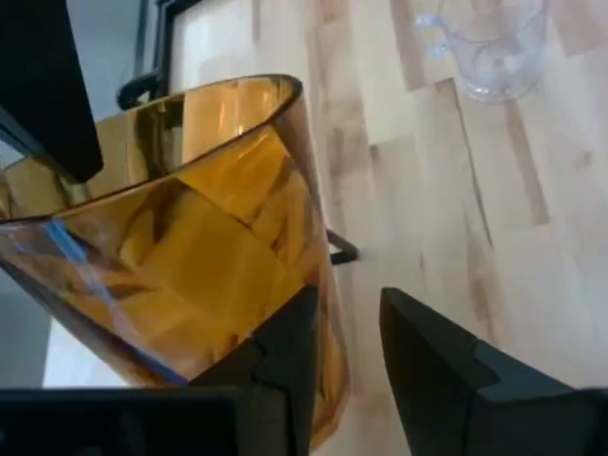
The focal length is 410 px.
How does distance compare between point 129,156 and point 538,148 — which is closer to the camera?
point 129,156

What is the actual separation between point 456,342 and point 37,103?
12.6cm

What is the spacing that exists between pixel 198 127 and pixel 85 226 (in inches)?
3.10

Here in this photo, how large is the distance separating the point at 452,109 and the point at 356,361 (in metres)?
0.24

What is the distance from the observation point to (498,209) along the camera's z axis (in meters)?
0.32

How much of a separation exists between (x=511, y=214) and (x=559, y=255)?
1.78 inches

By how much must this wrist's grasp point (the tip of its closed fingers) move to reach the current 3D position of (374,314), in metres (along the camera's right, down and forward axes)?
(0.047, 0.053, 0.237)

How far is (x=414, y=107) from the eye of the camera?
385 mm

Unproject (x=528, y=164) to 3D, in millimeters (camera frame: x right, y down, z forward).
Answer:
(179, -51, 321)

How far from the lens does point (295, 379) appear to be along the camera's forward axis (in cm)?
6.5

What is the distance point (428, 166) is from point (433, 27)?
0.493ft

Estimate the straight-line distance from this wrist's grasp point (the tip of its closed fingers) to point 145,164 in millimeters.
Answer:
88

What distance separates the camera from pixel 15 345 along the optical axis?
2.04 m

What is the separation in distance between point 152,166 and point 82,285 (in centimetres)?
7.0

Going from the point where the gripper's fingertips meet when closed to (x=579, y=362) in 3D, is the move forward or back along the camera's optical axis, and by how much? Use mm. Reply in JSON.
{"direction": "forward", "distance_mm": 159}

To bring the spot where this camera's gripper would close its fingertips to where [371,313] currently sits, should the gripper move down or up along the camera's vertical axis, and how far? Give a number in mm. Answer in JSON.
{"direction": "down", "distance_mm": 53}

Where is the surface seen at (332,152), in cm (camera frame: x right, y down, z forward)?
(2.9, -7.6, 41.5)

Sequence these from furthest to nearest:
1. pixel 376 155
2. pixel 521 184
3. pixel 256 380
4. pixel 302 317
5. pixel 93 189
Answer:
pixel 376 155 > pixel 521 184 > pixel 93 189 > pixel 302 317 > pixel 256 380

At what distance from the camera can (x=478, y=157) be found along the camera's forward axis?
34.2cm

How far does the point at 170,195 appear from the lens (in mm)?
79

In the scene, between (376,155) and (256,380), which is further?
(376,155)

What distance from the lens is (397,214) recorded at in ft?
1.19

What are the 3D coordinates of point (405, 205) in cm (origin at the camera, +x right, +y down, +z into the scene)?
(9.0, -1.9, 36.1)

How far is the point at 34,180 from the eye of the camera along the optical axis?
12.4 cm

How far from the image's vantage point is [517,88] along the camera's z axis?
34.0 cm

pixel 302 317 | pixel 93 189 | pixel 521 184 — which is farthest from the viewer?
pixel 521 184

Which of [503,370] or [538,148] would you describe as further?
[538,148]
